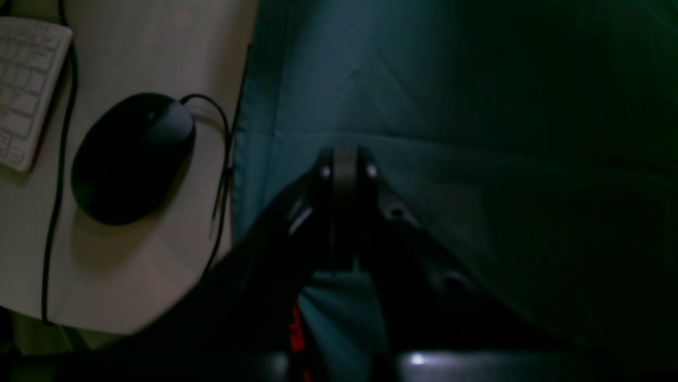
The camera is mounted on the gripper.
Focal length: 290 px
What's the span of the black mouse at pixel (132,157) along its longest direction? 4.1 inches
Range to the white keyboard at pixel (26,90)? 8.8 inches
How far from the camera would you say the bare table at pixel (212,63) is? 9.5 inches
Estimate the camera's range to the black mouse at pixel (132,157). 8.1 inches
